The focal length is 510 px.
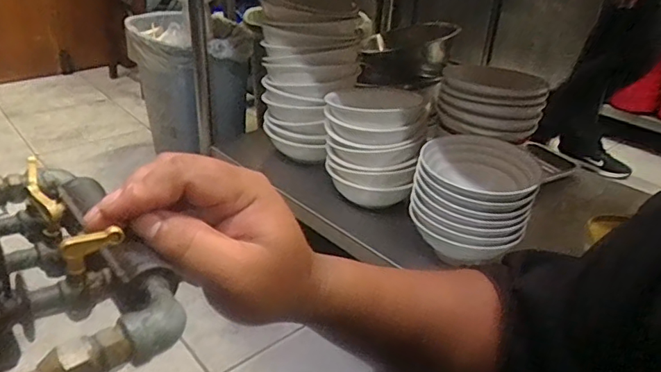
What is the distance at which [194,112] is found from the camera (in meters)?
1.432

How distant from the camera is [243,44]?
1.481 metres

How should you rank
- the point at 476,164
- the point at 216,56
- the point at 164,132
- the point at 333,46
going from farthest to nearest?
the point at 164,132, the point at 216,56, the point at 333,46, the point at 476,164

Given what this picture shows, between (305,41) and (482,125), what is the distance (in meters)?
0.456

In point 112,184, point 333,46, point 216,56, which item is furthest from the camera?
point 112,184

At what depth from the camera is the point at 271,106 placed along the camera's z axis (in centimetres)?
130.3

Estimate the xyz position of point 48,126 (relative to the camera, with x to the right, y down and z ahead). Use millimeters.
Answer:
(-1110, -234, 2008)

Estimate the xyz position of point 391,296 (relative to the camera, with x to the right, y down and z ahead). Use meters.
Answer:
(0.040, 0.072, 0.336)

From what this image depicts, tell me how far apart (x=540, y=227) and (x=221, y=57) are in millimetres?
946

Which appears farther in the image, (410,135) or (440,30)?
(440,30)

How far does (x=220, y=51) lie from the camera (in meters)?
1.414

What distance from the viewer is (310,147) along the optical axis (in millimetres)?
1293

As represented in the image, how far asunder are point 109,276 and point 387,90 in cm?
104.8

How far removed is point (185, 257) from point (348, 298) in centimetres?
11.1

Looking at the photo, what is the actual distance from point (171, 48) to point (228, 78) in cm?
18.1

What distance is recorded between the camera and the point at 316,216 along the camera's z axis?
3.827ft

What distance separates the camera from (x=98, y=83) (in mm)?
2471

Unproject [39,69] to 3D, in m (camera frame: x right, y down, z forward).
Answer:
(-1.409, -0.564, 2.471)

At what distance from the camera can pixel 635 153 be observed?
1.906m

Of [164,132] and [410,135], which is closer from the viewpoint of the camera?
[410,135]

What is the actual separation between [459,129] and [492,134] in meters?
0.066

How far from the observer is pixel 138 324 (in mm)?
204

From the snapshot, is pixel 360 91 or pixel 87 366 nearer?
pixel 87 366
